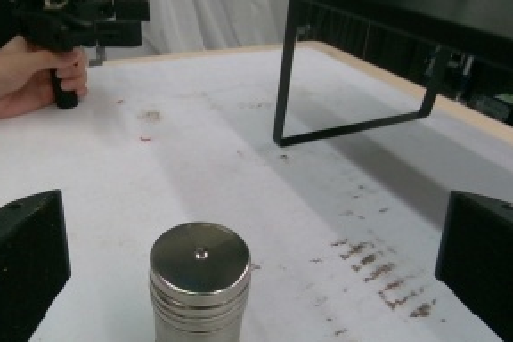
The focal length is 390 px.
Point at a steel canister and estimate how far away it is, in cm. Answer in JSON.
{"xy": [198, 303], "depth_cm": 14.2}
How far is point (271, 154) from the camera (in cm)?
37.1
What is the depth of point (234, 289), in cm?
14.5
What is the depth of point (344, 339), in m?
0.213
